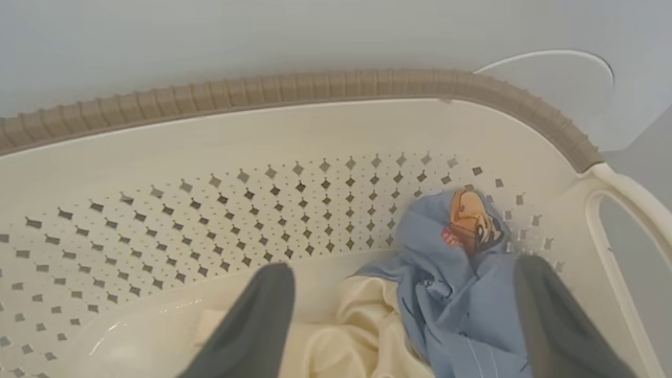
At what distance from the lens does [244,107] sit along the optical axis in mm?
219

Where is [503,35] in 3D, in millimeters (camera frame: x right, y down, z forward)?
(72, -66, 216)

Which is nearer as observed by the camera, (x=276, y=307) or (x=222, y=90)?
(x=276, y=307)

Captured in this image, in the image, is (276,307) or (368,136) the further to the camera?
(368,136)

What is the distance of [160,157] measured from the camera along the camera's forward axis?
230mm

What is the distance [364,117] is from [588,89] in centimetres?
12.7

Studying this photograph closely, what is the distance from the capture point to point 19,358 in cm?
25.8

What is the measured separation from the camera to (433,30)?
20.9 cm

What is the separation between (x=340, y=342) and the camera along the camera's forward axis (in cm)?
25.1

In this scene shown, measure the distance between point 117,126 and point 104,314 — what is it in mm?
126

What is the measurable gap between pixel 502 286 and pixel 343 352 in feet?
0.290

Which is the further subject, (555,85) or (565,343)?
(555,85)

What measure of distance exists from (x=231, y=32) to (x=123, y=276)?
152mm

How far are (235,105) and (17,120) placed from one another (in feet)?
0.259

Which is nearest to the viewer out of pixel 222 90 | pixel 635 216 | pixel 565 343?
pixel 565 343

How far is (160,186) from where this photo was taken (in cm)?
24.4

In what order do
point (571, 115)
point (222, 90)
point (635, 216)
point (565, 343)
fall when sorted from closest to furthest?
1. point (565, 343)
2. point (635, 216)
3. point (222, 90)
4. point (571, 115)

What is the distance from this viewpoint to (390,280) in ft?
0.873

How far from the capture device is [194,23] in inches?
7.70

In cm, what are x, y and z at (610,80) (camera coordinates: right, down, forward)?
(14.4, -5.8, 25.5)

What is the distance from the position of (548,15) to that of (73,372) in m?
0.293

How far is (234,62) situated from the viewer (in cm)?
21.6

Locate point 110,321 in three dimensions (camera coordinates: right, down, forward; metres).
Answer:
(-0.121, 0.073, 0.296)
